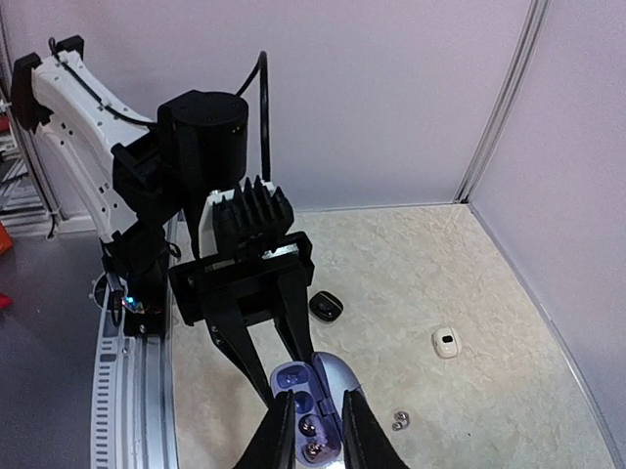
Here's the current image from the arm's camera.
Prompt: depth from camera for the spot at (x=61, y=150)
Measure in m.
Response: approximately 0.335 meters

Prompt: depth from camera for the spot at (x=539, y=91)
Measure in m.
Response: approximately 0.563 meters

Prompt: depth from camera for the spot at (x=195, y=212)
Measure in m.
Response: approximately 0.256 meters

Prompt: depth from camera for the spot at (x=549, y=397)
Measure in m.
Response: approximately 0.447 meters

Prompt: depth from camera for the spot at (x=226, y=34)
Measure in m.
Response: approximately 0.453 meters

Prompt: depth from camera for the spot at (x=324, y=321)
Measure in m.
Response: approximately 0.529 meters

